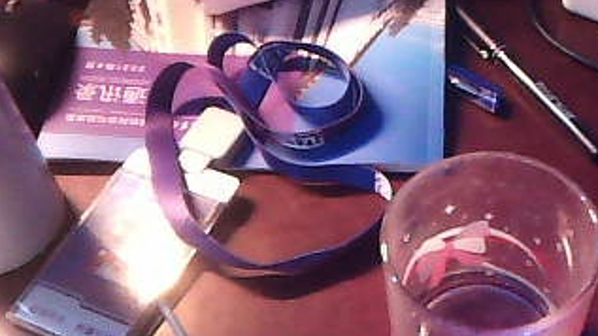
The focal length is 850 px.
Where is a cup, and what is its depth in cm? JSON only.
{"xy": [489, 236], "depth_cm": 35.4}
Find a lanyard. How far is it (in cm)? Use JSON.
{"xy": [283, 63], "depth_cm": 46.1}
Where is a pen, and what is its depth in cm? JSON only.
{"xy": [485, 44], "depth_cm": 48.1}
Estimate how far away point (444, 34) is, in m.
0.473
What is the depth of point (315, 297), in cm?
38.8
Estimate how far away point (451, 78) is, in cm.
46.3
